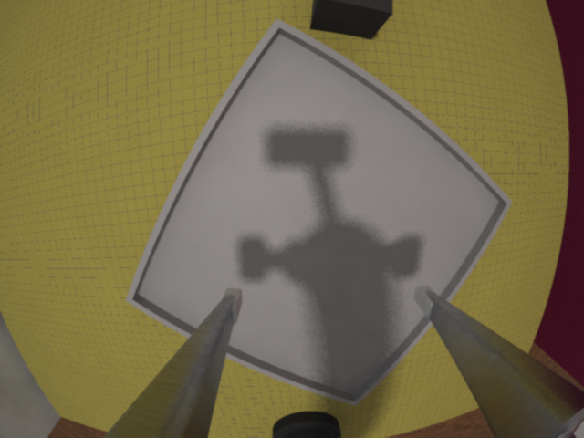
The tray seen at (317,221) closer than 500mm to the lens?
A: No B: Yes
B

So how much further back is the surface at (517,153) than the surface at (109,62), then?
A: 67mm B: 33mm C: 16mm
B

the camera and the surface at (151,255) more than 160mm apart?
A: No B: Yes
B

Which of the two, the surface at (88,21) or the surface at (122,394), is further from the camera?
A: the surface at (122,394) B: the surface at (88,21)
A

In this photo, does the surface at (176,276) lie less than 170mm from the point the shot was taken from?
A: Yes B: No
B

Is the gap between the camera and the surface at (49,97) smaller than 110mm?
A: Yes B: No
B

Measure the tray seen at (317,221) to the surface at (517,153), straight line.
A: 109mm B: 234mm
B

